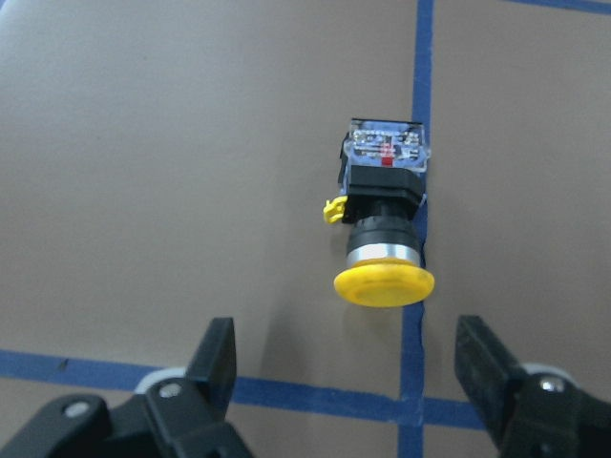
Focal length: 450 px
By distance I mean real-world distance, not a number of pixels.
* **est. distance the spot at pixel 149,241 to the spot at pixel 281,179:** 6.6 cm
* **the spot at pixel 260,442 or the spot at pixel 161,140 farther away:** The spot at pixel 161,140
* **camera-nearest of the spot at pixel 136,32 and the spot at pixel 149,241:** The spot at pixel 149,241
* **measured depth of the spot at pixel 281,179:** 21.4 cm
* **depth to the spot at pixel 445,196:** 21.5 cm
